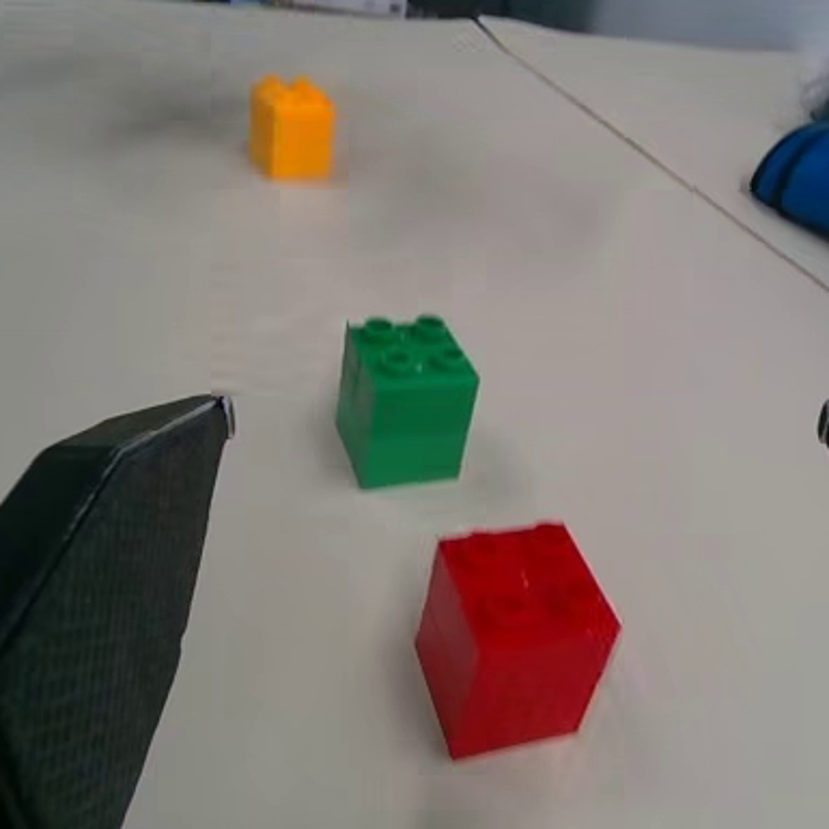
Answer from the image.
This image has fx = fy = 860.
Estimate the yellow-orange cube at x=293, y=115's real width, not how big it looks in the image. [cm] A rough figure will do. Reply in plain English.

roughly 4 centimetres

What is the distance between the camera and the yellow-orange cube at x=293, y=115, in cm? A rough figure will do. Reply in plain English.

Close to 38 centimetres.

What's the depth of the red cube at x=517, y=625 in this frame, in cm? A rough figure will do. Reply in plain English.

17 centimetres from the camera.

